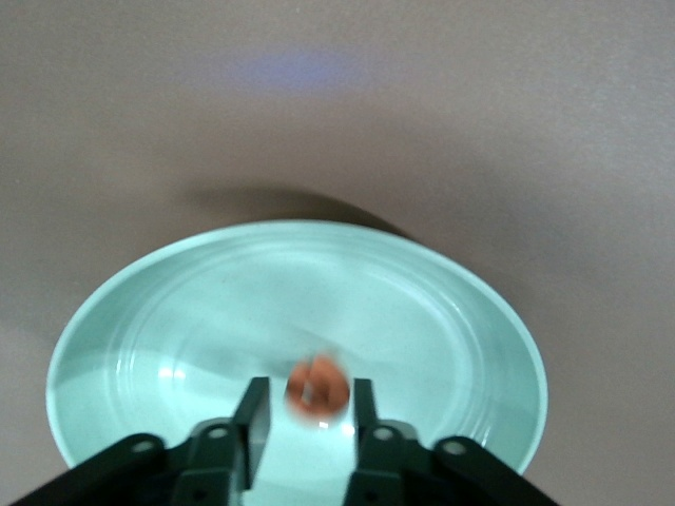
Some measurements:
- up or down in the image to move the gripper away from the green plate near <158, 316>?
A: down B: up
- A: down
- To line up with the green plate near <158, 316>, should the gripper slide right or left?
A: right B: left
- B: left
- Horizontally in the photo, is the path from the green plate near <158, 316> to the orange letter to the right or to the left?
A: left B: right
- B: right
